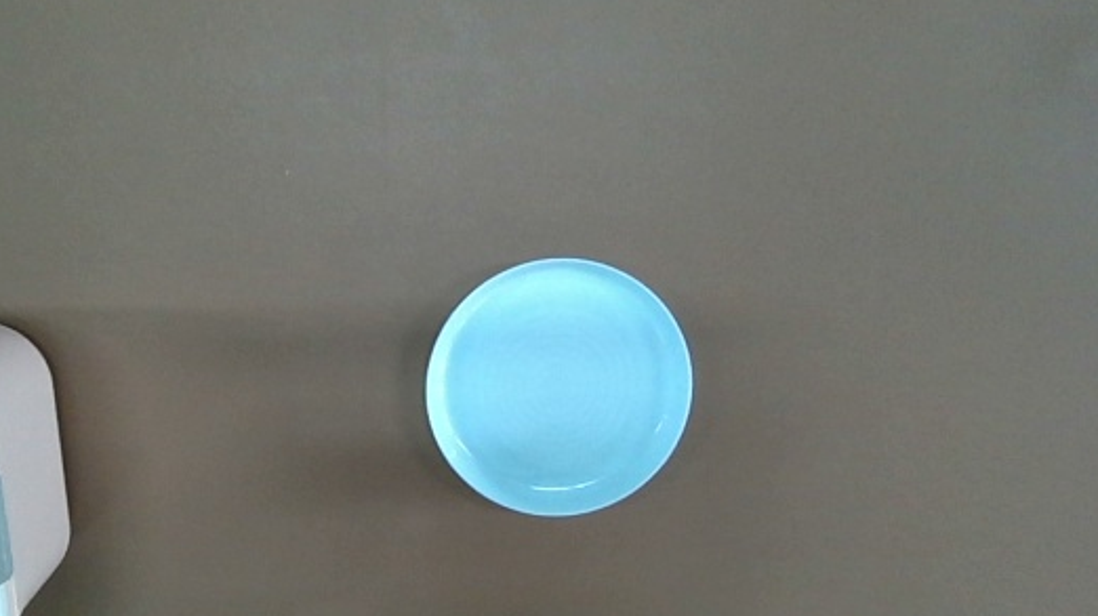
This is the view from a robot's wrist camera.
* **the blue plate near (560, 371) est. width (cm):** 18
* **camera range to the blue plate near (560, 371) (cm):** 57
